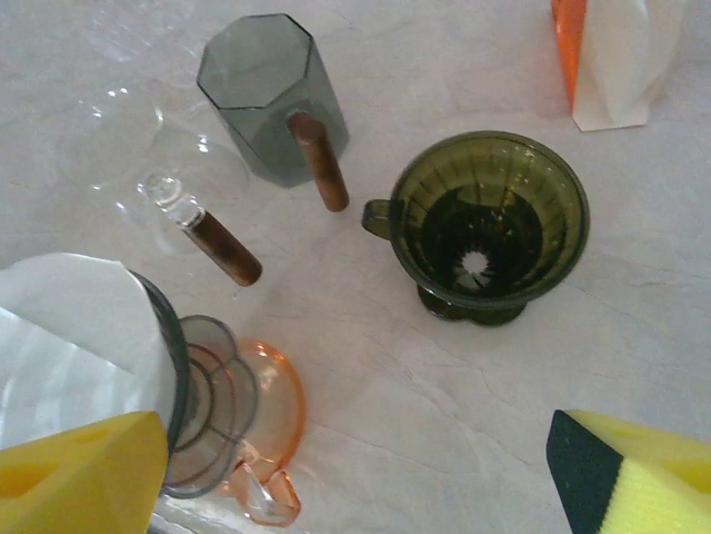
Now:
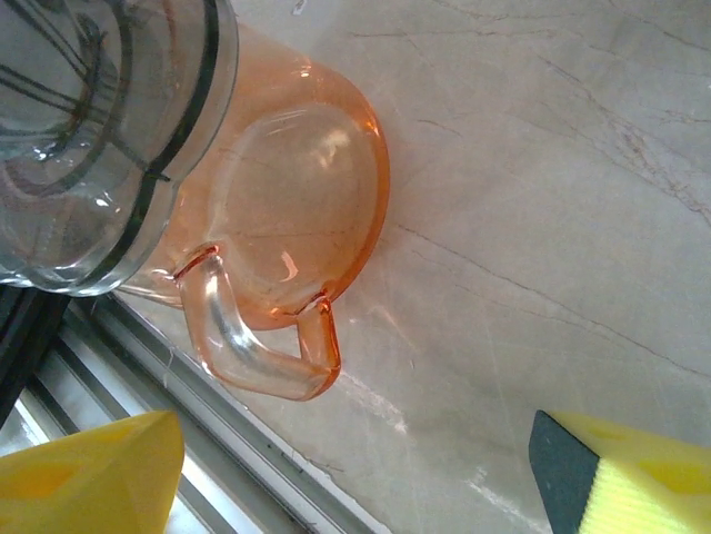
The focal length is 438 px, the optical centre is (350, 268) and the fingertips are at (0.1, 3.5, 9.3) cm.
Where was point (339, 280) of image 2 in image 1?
[283, 458]
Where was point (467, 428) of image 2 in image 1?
[360, 524]
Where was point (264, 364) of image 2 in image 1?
[274, 510]
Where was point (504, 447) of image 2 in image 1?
[380, 530]
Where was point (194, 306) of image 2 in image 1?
[239, 491]
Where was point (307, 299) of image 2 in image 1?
[271, 473]
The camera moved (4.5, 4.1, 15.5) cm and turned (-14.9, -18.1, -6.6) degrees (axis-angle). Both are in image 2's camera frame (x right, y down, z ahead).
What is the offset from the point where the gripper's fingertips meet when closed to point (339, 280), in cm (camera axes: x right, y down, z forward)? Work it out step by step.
Match in image 1: (283, 458)
Lens distortion: small
With the camera's turn undone = (283, 458) rotated by (14.9, 18.1, 6.6) degrees = (409, 332)
Shift in x = 409 - 339 = 70 px
Pixels from centre = 409 - 350 = 59 px
Depth = (focal length * move right - pixels from centre * move ahead) / shift = (438 * 4.5 - 59 * 15.5) / 70 = (1971 - 914.5) / 70 = 1056.5 / 70 = 15.1 cm
Right of the camera = (x - centre x) * depth / focal length = (339 - 350) * 15.1 / 438 = -0.4 cm
Down from the camera = (y - centre y) * depth / focal length = (280 - 268) * 15.1 / 438 = 0.4 cm
Offset = (right, down, depth) - fingertips = (-0.4, 0.4, 15.1) - (0.1, 3.5, 9.3) = (-0.5, -3.1, 5.8) cm
Between the fingers? no
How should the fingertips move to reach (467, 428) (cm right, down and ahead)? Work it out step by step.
Match in image 1: (360, 524)
Lens distortion: small, but the parallax is too slight for a reliable depth
Estimated depth ≈ 13.8 cm
Right of the camera = (x - centre x) * depth / focal length = (467 - 350) * 13.8 / 438 = 3.7 cm
Down from the camera = (y - centre y) * depth / focal length = (428 - 268) * 13.8 / 438 = 5.0 cm
Offset = (right, down, depth) - fingertips = (3.7, 5.0, 13.8) - (0.1, 3.5, 9.3) = (3.6, 1.5, 4.5) cm
Between the fingers? no
